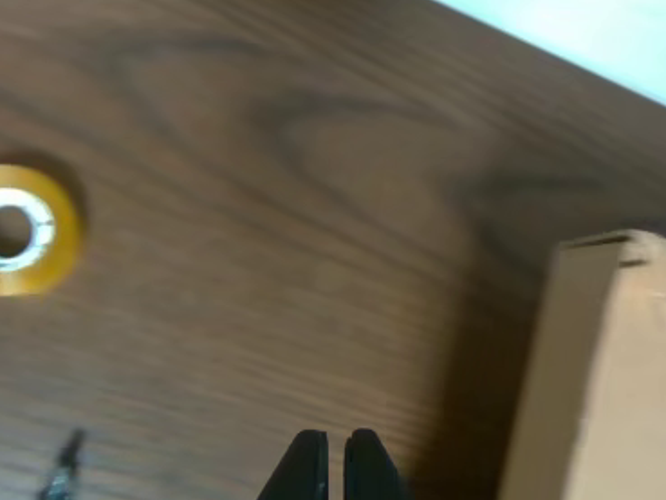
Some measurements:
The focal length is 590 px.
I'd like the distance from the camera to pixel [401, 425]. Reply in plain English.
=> 30.5 cm.
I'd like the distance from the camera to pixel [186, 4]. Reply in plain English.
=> 29.5 cm.
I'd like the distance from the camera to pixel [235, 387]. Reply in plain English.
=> 28.3 cm.
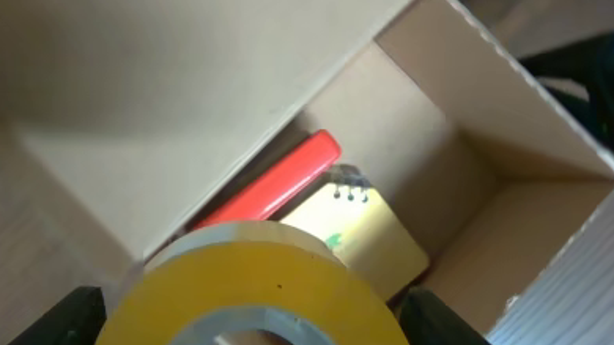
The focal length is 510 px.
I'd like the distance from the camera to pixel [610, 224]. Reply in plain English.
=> 37.3 cm.
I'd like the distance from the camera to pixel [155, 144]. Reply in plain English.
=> 21.8 cm.
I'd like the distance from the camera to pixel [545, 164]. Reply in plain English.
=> 30.2 cm.
